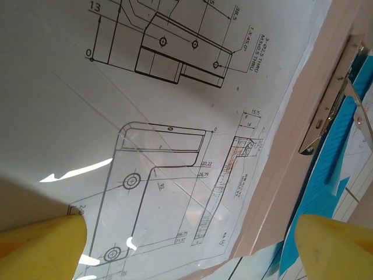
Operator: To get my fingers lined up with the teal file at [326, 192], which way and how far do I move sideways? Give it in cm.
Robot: Right 18.5 cm.
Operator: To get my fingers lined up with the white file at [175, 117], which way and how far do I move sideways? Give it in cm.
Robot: Left 0.6 cm.
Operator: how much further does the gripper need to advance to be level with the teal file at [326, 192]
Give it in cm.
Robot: Approx. 17.4 cm.
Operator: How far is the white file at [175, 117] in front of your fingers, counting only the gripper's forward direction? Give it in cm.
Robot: Approx. 2.5 cm.
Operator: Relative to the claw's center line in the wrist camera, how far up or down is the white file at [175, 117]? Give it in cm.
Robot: Up 3.8 cm.
